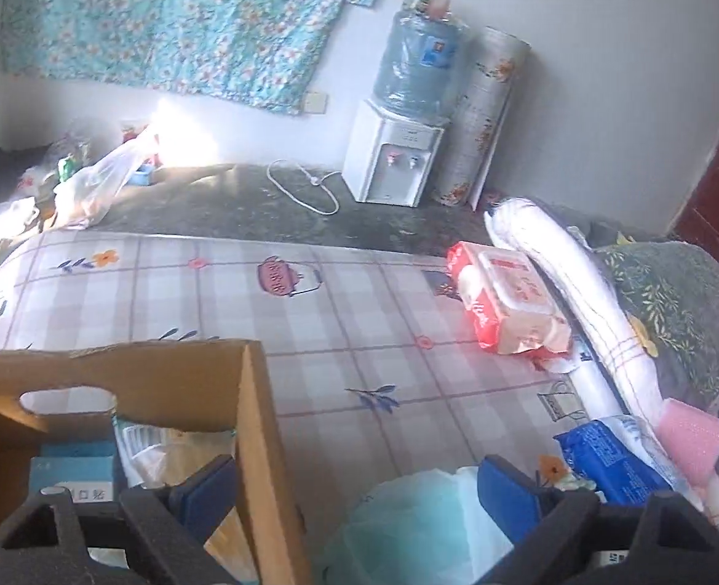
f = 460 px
What depth would a depth sensor at the camera report for pixel (694,399)? Round it. 16 inches
Estimate the camera's range to pixel (673,539). Round it. 3 inches
Pick the nearer of pixel (43,541) and pixel (146,149). pixel (43,541)
For pixel (561,324) and pixel (51,523), how much farther from the camera is the first? Round it. 17 inches
What is the true 3D distance from pixel (561,324) to pixel (51,523)? Round it. 21 inches
Is distance camera to pixel (292,103) smaller than 100 inches? (Y/N) Y
